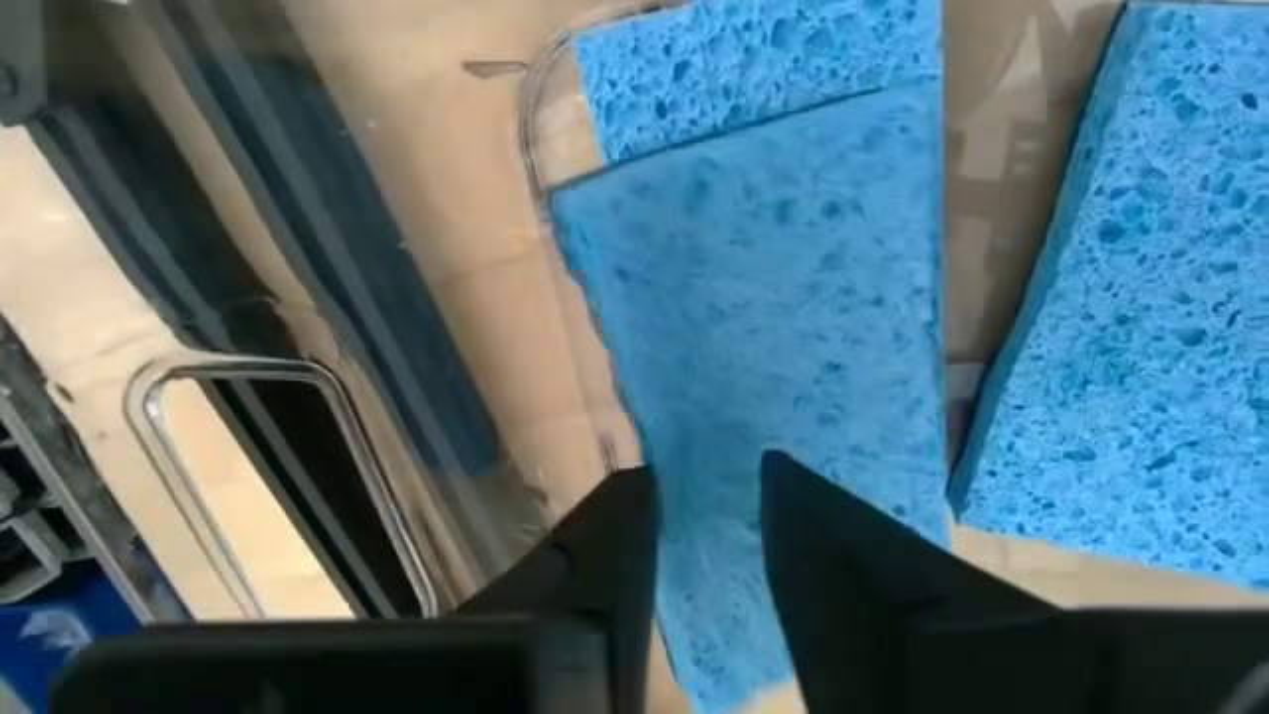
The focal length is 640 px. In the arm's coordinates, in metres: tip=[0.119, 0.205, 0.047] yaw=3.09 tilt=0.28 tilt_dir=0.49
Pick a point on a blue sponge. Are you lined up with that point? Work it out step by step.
Blue sponge: at (1117, 463)
Spot straight below the gripper: (700, 470)
Offset right in the picture: about 0.076 m
Offset up in the picture: about -0.006 m
Picture right, in the arm's axes = (cos(yaw), sin(yaw)) = (cos(3.09), sin(3.09)) = (-0.999, 0.052)
Picture up, in the arm's axes = (-sin(yaw), cos(yaw)) = (-0.052, -0.999)
Move = offset right * picture right + offset up * picture up = 0.076 * (-0.999, 0.052) + (-0.006) * (-0.052, -0.999) = (-0.076, 0.010) m
New position = tip + move = (0.119, 0.205) + (-0.076, 0.010) = (0.043, 0.215) m
Distance to move = sqrt((-0.076)^2 + 0.010^2) = 0.077 m
Lined up (within 0.02 m)? 0.077 >= 0.02, so no
